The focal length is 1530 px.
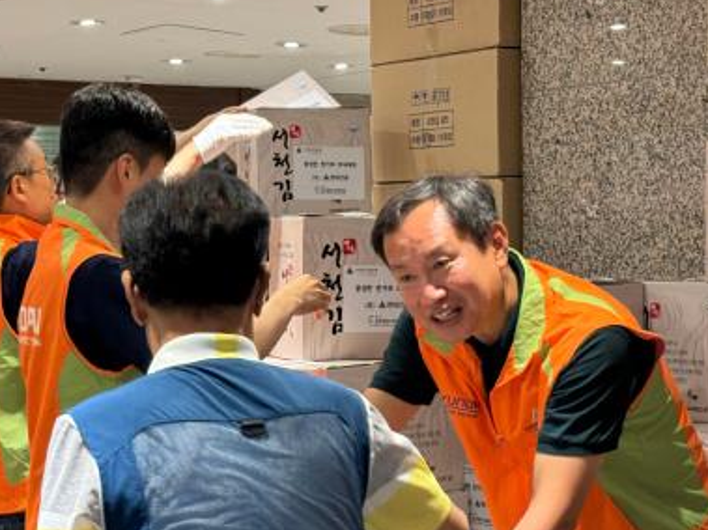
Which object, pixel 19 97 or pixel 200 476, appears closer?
pixel 200 476

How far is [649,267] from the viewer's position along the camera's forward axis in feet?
12.1

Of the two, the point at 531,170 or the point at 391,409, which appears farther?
the point at 531,170

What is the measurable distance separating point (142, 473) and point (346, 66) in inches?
498

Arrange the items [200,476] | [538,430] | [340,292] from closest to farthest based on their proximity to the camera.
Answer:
[200,476], [538,430], [340,292]

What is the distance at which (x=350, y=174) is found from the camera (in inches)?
147

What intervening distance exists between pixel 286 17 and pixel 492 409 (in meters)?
8.81

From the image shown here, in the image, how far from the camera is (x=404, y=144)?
3.89m

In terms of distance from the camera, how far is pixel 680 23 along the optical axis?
11.8 ft

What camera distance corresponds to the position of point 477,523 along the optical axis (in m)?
3.59

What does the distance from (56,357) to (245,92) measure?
1375 cm

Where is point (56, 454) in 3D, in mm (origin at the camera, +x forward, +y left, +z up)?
(1519, 298, -190)

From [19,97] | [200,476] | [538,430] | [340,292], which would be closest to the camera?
[200,476]

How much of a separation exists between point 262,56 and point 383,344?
994 cm

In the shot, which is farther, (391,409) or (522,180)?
(522,180)

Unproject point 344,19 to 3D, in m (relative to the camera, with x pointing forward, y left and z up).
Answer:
(11.10, 0.07, 1.77)

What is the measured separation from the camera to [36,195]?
338 centimetres

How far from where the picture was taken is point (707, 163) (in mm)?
3312

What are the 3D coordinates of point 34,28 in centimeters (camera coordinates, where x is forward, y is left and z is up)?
(1123, 234, 173)

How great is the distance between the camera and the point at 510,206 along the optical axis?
3.87 m

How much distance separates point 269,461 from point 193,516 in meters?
0.10

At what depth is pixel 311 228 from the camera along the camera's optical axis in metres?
3.52

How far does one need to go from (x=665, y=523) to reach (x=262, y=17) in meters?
8.93
